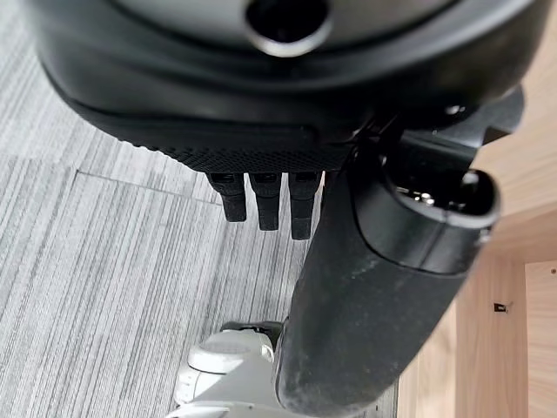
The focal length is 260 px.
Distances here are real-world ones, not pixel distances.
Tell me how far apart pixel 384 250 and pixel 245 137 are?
1.60 inches

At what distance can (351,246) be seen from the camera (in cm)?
6.3

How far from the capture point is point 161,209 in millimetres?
602

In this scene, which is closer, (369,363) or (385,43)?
(385,43)

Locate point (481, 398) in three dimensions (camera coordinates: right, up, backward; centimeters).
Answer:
(45.0, -42.3, -62.5)

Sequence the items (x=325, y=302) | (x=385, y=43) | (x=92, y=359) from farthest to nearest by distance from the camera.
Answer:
1. (x=92, y=359)
2. (x=325, y=302)
3. (x=385, y=43)

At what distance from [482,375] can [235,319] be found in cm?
60.7

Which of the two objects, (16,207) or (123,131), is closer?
(123,131)

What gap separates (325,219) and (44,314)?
0.685m

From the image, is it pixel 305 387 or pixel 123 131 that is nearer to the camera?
pixel 123 131

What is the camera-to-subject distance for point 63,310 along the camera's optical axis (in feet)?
1.711

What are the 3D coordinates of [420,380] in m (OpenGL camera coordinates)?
(0.293, -0.364, -0.603)

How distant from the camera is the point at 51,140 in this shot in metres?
0.577

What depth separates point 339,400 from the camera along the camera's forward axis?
87 mm

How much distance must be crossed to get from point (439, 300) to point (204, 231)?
1.974 ft

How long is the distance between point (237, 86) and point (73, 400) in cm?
70.2

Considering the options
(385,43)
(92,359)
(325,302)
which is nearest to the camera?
(385,43)

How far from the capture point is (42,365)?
494mm

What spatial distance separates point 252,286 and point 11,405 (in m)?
0.487

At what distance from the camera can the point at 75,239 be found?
0.551 metres

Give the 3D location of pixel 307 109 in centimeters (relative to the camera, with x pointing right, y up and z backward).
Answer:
(0.3, 2.2, -5.4)

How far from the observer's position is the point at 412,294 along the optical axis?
0.204ft

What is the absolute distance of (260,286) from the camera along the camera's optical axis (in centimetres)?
62.3
